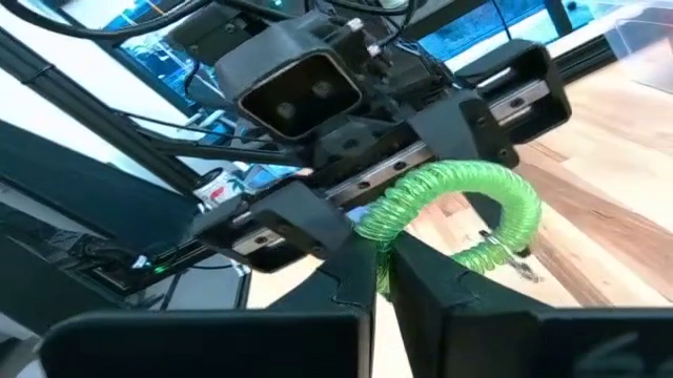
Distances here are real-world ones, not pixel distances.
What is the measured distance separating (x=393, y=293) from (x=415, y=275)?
2.3 centimetres

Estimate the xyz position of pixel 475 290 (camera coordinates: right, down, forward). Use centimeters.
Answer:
(2.5, 1.9, 6.6)

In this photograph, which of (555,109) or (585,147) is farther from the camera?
(585,147)

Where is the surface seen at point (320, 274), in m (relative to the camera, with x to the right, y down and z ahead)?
(-0.005, 0.018, 0.074)

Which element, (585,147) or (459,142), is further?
(585,147)

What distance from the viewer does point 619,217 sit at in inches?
11.15

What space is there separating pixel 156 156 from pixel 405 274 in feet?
1.662

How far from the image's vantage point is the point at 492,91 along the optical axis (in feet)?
0.529

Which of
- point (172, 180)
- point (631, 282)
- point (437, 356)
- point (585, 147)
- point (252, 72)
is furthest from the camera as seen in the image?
point (172, 180)

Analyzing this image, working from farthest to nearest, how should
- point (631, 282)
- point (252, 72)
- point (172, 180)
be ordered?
point (172, 180), point (631, 282), point (252, 72)

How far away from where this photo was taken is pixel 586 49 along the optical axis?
1.553ft

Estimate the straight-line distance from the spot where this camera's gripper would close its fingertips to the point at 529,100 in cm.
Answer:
11.1

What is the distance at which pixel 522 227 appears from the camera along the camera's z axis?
0.339ft

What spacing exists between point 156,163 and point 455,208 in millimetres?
418

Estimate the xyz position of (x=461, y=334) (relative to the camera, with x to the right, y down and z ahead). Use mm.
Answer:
(20, 24, 58)

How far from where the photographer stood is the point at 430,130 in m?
0.156

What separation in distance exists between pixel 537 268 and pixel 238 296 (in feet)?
1.347

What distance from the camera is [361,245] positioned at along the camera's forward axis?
92 millimetres

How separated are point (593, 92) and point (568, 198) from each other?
172mm

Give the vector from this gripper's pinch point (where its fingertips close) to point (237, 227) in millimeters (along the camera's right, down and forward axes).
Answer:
(-64, 0, 67)

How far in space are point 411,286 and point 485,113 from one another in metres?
0.103

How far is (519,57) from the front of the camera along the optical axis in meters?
0.153

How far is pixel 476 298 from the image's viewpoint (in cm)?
6.2

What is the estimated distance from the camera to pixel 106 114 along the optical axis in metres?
0.461

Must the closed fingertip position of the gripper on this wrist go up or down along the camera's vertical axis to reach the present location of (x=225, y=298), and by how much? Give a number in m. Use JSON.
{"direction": "down", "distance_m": 0.151}

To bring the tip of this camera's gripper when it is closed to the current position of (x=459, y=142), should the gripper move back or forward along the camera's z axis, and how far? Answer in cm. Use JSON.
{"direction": "forward", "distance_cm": 4.8}
